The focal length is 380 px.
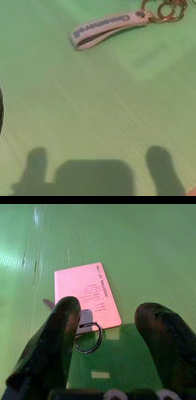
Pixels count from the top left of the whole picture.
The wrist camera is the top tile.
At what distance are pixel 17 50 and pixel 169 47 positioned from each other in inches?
4.82

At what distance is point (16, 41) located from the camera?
312mm

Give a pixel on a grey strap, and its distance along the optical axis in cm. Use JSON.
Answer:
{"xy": [103, 28], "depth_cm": 29.4}

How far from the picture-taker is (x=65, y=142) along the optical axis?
265 millimetres

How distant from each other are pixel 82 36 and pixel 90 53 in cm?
1.7

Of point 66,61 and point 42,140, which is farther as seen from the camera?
point 66,61

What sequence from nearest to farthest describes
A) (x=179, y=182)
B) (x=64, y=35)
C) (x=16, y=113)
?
(x=179, y=182)
(x=16, y=113)
(x=64, y=35)

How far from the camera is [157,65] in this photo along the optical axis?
0.291 metres

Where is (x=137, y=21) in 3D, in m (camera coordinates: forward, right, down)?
(0.301, 0.031, -0.062)

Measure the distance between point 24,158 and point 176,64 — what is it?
0.132 m

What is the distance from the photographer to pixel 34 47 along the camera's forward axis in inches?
12.13

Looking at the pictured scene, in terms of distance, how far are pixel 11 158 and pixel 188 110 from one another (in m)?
0.127

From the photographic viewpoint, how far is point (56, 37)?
311 millimetres

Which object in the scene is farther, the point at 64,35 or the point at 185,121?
the point at 64,35

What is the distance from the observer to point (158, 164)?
9.98 inches

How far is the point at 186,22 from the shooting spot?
308 millimetres

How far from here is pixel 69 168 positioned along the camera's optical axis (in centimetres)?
25.6

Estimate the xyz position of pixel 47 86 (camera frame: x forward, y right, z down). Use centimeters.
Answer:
(28.8, -3.8, -0.9)
